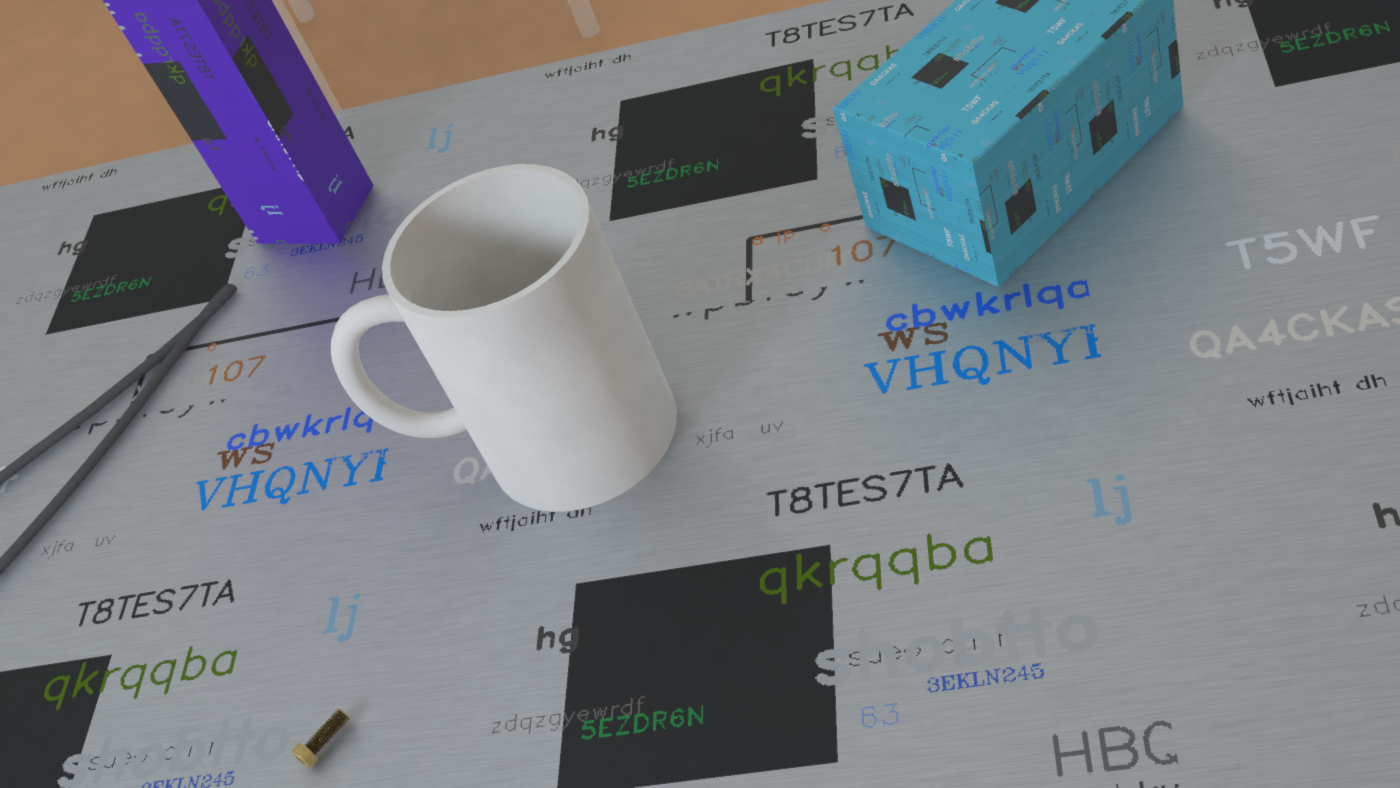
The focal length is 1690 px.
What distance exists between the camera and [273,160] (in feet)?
2.482

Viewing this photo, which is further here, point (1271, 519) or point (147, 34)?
point (147, 34)

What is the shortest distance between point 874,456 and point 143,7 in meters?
0.360

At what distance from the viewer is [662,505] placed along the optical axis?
2.051 feet

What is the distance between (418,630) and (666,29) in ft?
6.087

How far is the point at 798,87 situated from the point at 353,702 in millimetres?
346

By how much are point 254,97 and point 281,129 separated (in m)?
0.022

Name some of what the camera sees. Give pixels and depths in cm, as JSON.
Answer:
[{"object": "mug", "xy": [528, 354], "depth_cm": 57.7}]

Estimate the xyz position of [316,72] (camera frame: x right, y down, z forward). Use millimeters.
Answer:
(-525, -440, 2313)

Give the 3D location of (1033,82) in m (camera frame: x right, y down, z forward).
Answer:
(0.124, -0.115, 0.627)

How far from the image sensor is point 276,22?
0.740m

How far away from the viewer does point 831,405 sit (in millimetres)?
635

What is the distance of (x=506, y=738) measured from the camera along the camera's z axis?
0.574m

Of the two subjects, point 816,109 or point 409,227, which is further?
point 816,109

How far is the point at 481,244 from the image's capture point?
0.632m

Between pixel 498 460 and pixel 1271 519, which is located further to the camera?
pixel 498 460

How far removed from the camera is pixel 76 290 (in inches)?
32.47

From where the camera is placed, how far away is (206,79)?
72.8 centimetres
